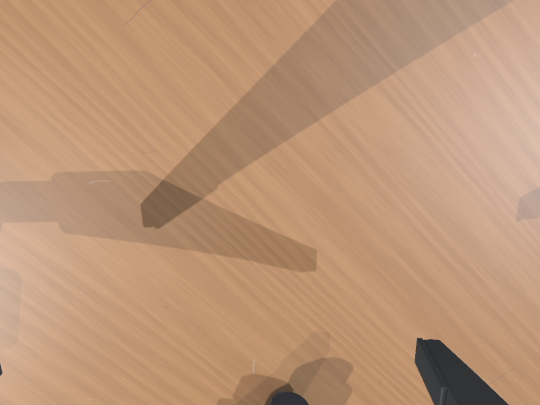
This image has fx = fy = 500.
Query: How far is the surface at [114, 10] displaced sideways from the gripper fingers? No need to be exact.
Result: left 1 inch
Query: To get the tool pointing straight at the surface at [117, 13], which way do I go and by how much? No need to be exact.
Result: left 1 inch and up 3 inches
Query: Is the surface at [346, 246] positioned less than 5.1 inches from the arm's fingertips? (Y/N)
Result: Y
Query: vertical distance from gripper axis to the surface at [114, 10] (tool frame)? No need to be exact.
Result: up 3 inches
